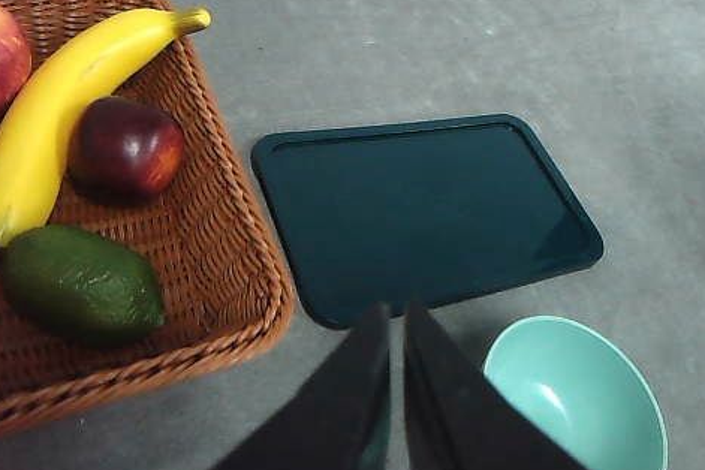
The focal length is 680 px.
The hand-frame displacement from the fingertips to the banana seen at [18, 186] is 0.211 m to the left, 0.077 m down and 0.245 m forward.
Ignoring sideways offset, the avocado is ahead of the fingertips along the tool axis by 0.195 m.
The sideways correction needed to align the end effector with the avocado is 0.163 m to the left.
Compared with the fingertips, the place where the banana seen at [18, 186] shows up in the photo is higher.
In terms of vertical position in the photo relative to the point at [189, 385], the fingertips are further up.
